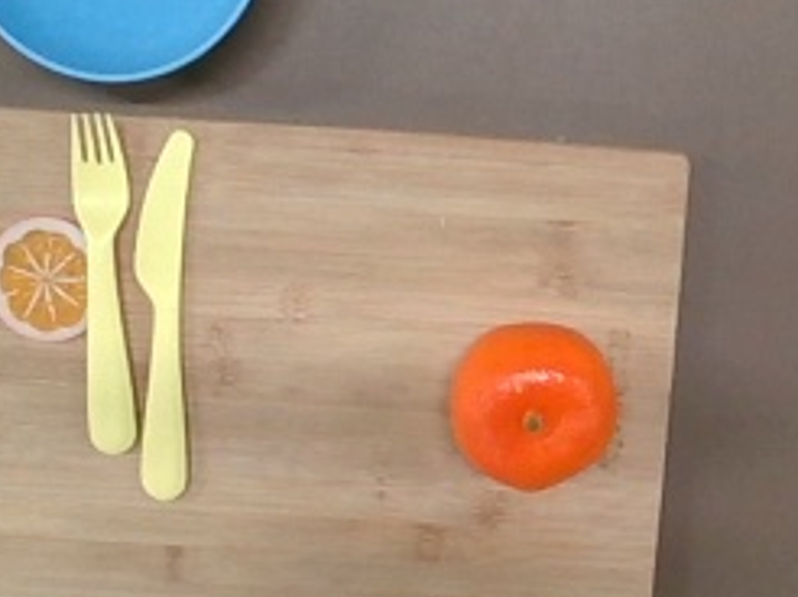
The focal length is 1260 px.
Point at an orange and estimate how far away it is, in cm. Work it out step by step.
Location: (536, 394)
Opposite edges: (535, 322), (535, 488)
Size in pixels = 488 - 322 = 166 px
Physical size ≈ 7.2 cm
Distance from the camera = focal length · physical size / size in pixels = 1260 · 7.2 / 166 = 54.7 cm
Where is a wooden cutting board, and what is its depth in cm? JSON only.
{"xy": [348, 251], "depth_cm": 58.3}
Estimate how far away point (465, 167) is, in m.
0.58
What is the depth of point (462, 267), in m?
0.58
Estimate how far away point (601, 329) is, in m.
0.59
